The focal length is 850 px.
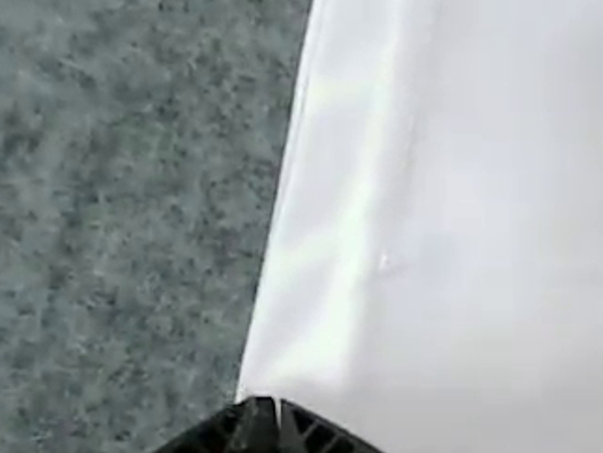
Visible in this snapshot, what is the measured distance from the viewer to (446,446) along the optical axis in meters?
0.136

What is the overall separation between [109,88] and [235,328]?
43 millimetres

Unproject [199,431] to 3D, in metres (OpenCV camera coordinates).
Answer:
(-0.014, 0.028, 0.115)

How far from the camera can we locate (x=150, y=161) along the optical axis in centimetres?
13.8

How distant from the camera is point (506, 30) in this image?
0.144 metres

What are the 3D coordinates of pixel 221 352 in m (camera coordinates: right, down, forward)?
(-0.013, 0.020, 0.136)

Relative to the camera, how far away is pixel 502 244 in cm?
14.0

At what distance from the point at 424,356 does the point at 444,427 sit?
0.039 feet

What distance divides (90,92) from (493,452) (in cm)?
8.7

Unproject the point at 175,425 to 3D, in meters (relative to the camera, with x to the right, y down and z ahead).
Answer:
(-0.020, 0.032, 0.135)

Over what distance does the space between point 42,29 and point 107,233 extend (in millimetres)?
34

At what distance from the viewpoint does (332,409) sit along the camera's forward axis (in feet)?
0.443

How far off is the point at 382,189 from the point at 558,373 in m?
0.042

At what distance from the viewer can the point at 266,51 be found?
0.141 metres

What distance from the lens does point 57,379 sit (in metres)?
0.134

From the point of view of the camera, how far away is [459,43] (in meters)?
0.143

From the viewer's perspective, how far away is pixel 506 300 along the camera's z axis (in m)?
0.140
